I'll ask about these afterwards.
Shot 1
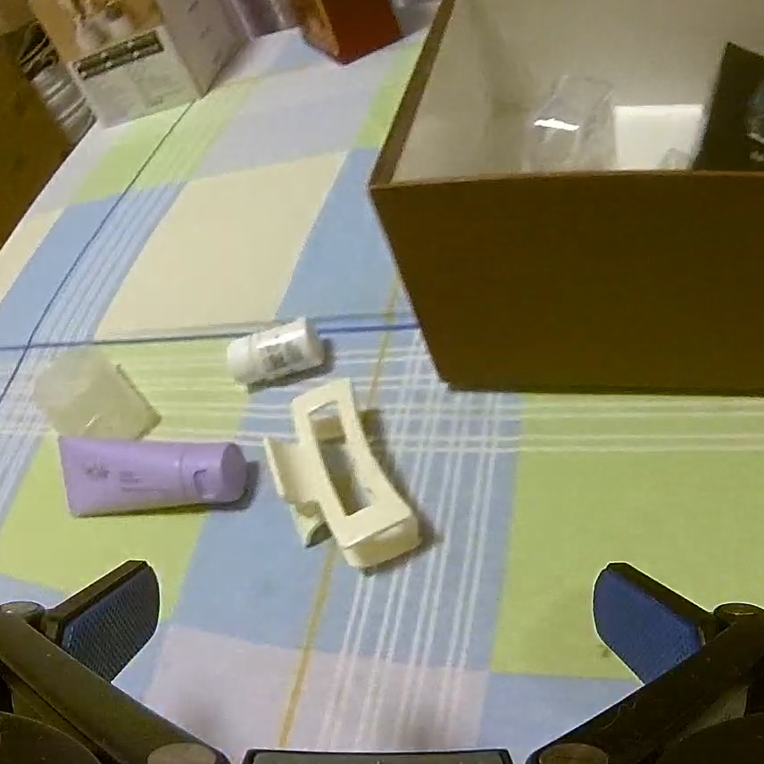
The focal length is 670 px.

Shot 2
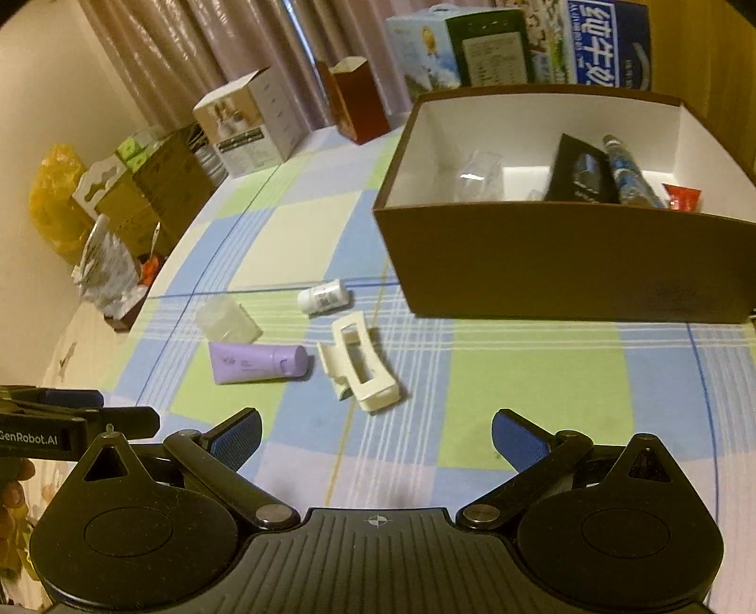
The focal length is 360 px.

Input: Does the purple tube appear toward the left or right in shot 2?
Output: Left
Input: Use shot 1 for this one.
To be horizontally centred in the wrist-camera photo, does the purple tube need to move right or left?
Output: Right
